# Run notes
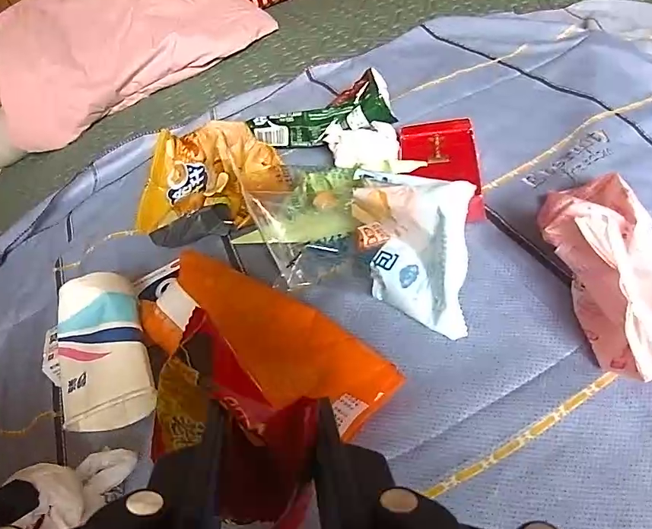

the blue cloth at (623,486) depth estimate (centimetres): 16.2
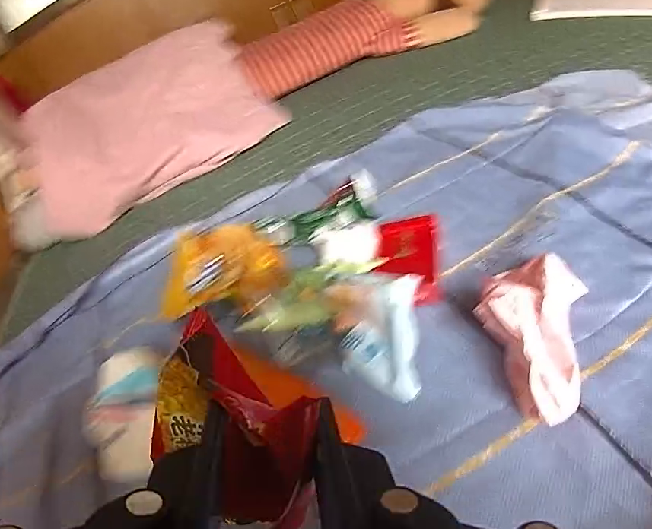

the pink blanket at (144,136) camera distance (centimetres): 81.4
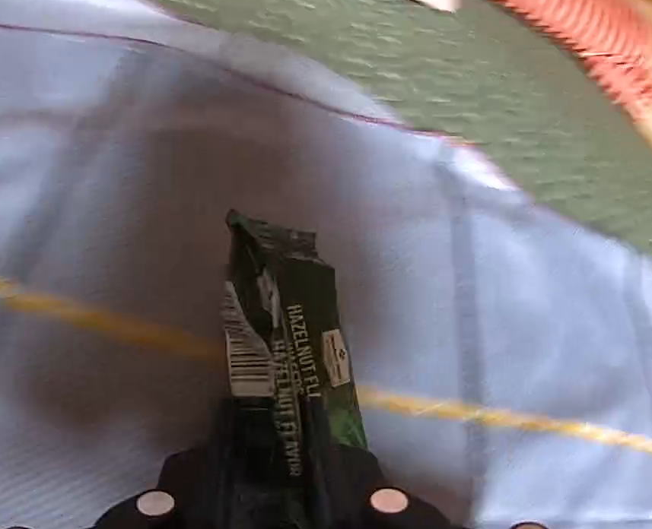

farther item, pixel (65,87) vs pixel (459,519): pixel (65,87)
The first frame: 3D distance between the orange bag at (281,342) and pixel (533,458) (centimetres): 13.9
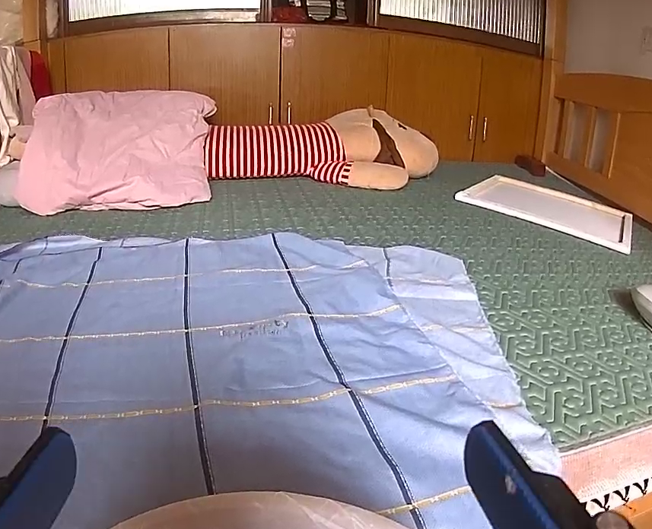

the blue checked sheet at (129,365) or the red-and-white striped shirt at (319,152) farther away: red-and-white striped shirt
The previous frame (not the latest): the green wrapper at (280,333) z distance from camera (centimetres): 11.6
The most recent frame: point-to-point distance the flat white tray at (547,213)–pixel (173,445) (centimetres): 115.4
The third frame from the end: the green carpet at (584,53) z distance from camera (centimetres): 67.6
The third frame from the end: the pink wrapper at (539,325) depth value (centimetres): 25.1
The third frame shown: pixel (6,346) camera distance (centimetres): 11.2
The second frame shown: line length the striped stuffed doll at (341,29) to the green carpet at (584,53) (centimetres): 55.5
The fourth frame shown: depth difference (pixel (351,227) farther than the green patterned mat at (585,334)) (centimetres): 33.9
